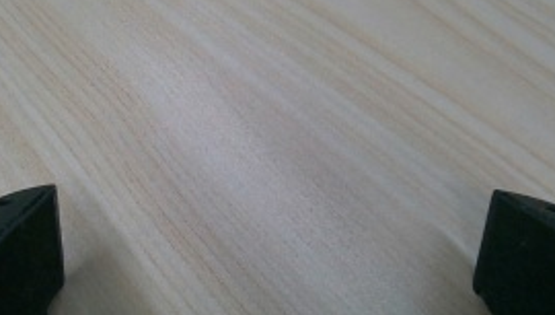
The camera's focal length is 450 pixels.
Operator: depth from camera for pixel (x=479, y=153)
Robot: 12.1 cm
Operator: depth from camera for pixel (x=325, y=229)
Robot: 10.5 cm
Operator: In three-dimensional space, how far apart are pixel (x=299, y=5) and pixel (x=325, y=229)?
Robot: 7.3 cm
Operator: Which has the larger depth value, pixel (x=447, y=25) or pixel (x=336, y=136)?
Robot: pixel (x=447, y=25)
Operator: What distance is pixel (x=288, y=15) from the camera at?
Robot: 13.8 cm
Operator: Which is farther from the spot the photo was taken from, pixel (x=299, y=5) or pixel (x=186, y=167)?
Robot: pixel (x=299, y=5)
